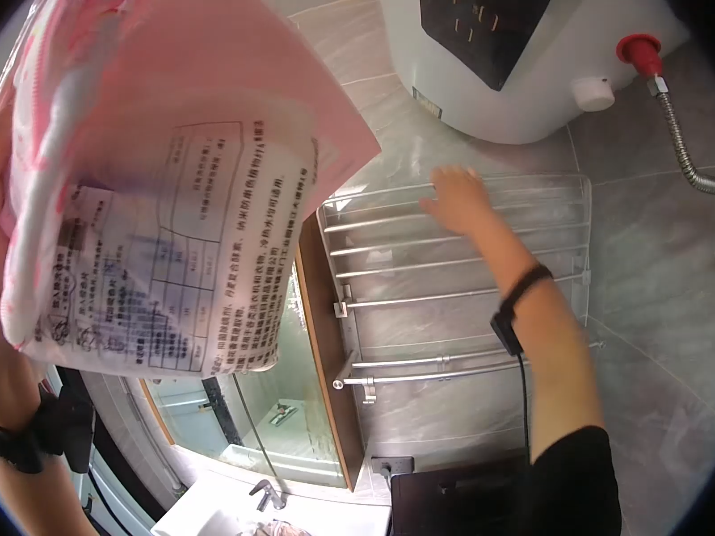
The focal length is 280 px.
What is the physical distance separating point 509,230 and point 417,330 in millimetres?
325

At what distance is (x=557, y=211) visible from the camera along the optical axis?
45.3 centimetres

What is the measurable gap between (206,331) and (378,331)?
1.657 feet

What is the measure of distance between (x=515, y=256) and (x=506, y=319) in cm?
8.2

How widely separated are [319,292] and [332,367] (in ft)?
0.498

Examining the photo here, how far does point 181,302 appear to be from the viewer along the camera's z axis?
0.100 m

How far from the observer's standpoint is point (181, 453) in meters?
0.892

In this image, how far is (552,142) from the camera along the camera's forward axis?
41.0cm

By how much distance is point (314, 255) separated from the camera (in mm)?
478

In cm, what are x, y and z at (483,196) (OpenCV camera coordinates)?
(18.7, -10.5, 36.6)

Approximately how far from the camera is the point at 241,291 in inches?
4.48

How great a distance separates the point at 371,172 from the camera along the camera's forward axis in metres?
0.551

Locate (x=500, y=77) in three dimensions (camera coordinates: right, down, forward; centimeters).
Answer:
(12.6, -16.5, 17.0)

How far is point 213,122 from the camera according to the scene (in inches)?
3.60

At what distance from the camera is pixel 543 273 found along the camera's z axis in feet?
0.952

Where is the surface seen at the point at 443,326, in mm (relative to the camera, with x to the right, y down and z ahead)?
(186, 127, 566)
